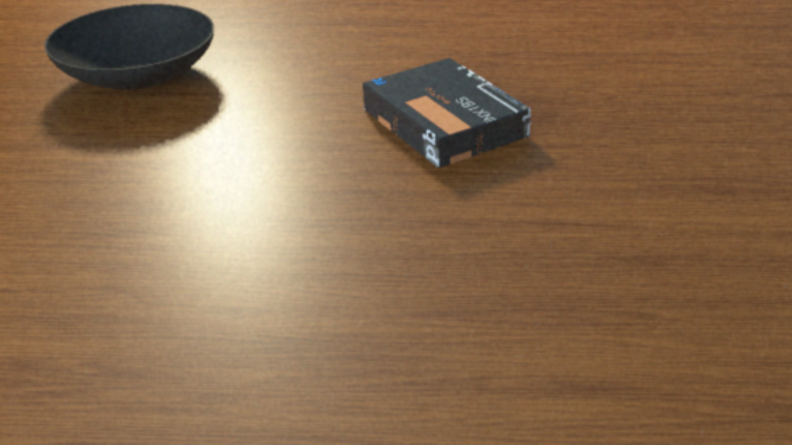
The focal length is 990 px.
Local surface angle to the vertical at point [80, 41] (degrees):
43
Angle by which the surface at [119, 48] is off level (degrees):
32
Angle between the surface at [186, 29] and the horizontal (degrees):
46
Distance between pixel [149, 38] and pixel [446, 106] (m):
0.289
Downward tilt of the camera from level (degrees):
34
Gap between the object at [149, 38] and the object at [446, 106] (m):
0.132
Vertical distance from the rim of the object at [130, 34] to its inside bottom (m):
0.034
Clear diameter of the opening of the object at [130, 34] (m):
0.125
